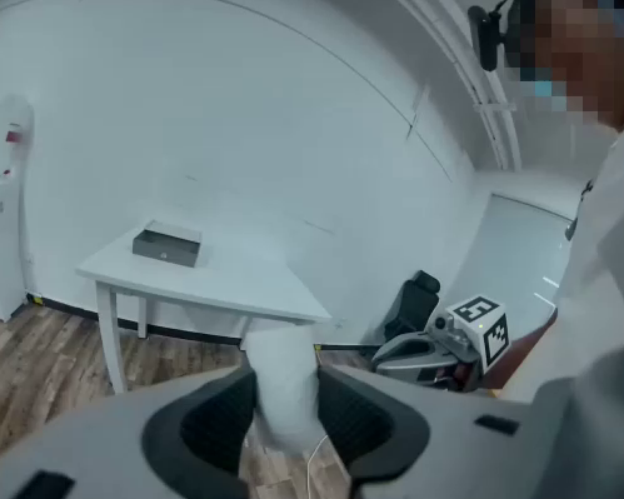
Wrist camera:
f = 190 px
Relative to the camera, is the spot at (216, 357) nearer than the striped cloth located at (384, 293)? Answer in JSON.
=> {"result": null}
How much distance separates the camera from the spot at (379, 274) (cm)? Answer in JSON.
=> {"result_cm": 159.3}
